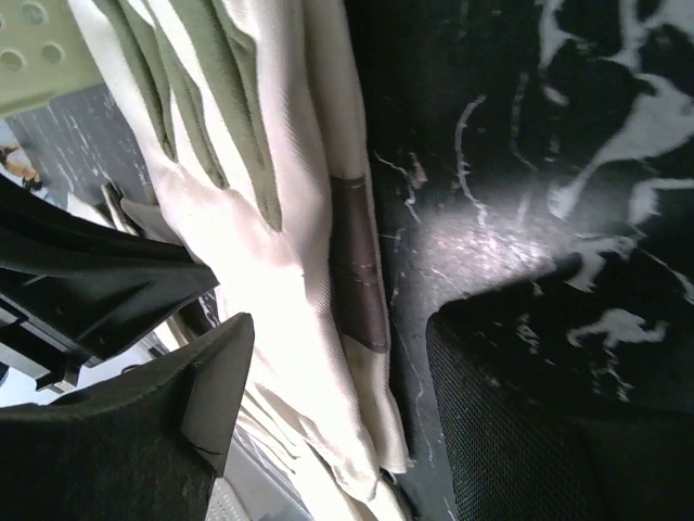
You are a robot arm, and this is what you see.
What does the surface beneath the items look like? Black with white, marble-like veining.
What is the distance between the camera and the spot at (272, 262)? Roughly is fine. Tell me briefly. 156mm or so.
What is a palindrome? A palindrome is a word or phrase that reads the same forwards and backwards.
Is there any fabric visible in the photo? Yes, there is.
How far is the surface at (480, 127) from where the picture was taken? Roughly is fine. Tell me briefly. The camera is 102mm from the surface at (480, 127).
Ranking the surface at (48, 373) and the surface at (525, 113) by distance from the camera, which comes out farther? Tell me briefly. The surface at (48, 373), it's more distant.
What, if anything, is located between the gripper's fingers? A piece of cream-coloured cloth.
Measure the straight-line distance from the spot at (272, 262) to the surface at (76, 89). Roughly is fine. Tell me briefly. ~132mm
